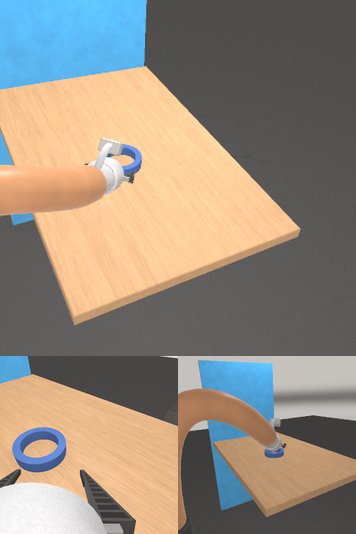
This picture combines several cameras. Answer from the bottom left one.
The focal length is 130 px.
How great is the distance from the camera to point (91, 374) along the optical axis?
2.658 m

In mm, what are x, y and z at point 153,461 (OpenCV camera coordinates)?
(119, 30, 280)

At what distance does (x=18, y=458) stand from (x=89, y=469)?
0.131 m

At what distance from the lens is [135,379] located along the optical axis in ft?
8.237

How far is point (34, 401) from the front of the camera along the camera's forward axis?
1.397 ft

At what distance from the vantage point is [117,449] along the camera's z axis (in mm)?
294

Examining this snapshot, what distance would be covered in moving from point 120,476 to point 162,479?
7.0cm

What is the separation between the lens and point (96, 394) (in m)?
1.999

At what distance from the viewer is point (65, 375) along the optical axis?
8.459ft

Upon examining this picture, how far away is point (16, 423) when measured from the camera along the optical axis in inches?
12.93

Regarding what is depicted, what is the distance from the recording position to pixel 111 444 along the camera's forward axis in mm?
303

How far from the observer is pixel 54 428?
1.078 ft

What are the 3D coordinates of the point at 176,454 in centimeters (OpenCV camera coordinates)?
(16.6, 1.9, 29.8)

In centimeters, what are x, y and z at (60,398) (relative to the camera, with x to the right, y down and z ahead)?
(-10.0, -16.2, 45.1)
